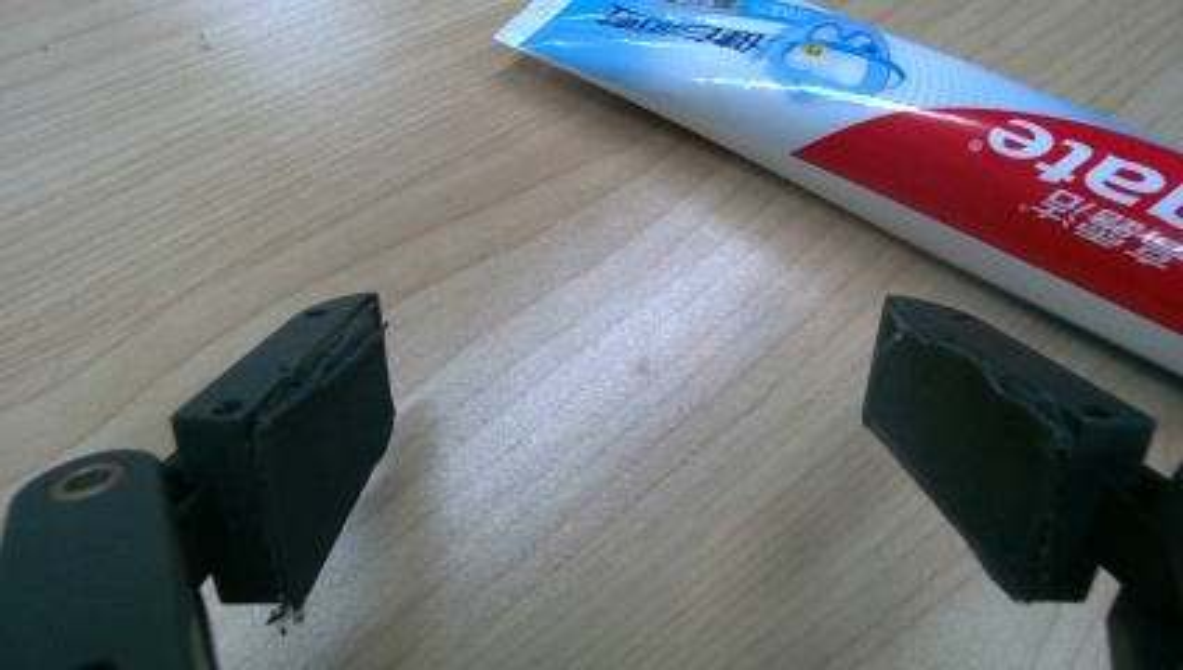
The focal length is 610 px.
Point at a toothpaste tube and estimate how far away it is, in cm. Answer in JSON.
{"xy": [1028, 188], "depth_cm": 11.7}
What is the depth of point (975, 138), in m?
0.119
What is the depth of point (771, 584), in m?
0.110
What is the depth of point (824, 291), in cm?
13.7
